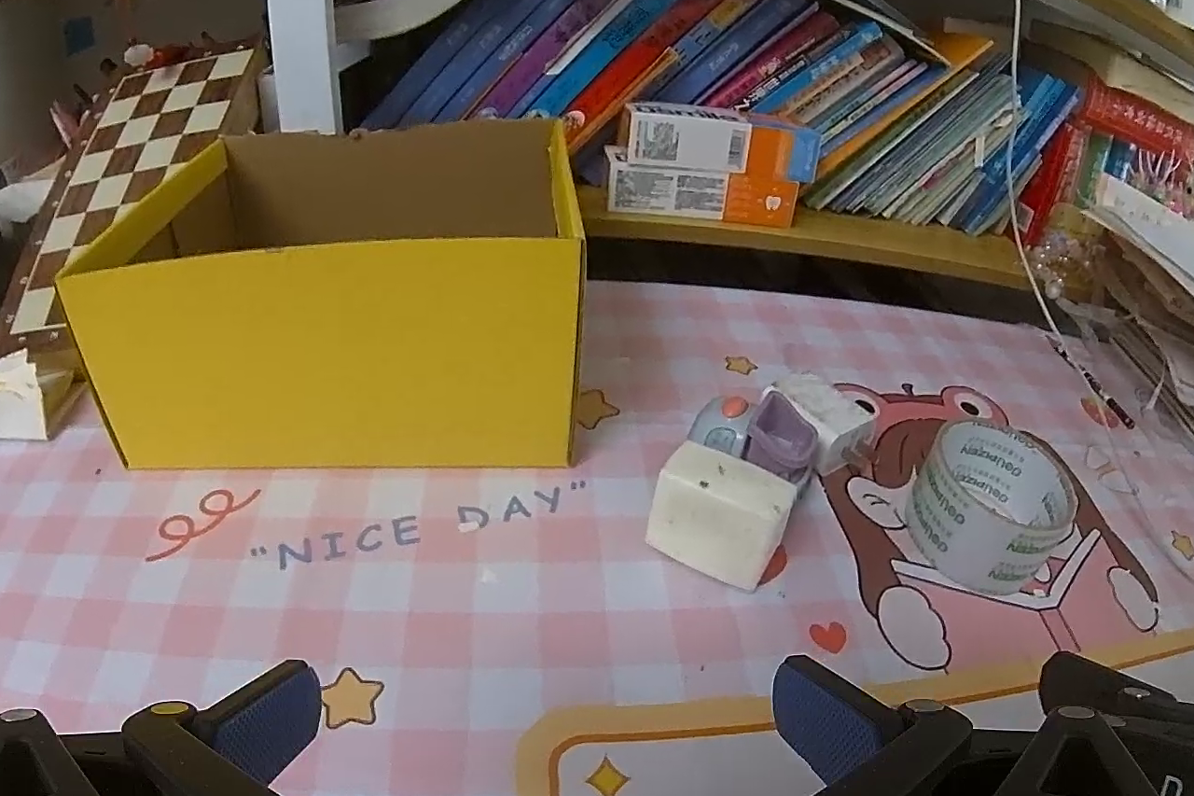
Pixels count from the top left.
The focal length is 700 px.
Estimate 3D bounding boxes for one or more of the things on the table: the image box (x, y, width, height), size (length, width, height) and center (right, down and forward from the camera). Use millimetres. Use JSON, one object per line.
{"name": "white cube", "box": [646, 440, 152, 152], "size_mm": [53, 30, 43], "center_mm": [50, 52, 283]}

